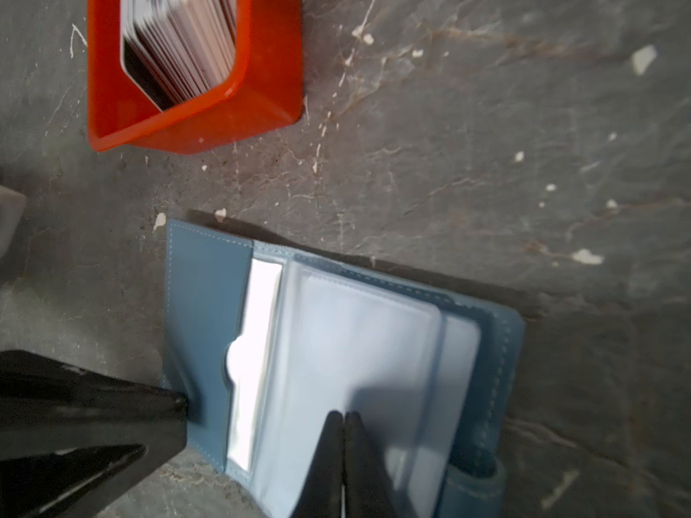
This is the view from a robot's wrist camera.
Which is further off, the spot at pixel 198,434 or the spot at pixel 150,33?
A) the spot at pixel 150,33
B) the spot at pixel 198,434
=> B
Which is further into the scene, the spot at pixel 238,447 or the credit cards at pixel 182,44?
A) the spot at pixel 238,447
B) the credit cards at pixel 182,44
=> A
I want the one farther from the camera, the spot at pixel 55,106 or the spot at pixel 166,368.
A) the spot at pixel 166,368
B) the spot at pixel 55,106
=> B
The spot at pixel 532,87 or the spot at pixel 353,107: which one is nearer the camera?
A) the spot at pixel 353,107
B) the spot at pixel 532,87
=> B
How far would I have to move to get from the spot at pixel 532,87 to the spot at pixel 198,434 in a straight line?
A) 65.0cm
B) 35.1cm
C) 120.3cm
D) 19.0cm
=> D
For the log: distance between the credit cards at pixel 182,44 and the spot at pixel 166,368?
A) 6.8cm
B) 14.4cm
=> B
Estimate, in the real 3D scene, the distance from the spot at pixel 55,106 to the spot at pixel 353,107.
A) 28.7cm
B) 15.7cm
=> A
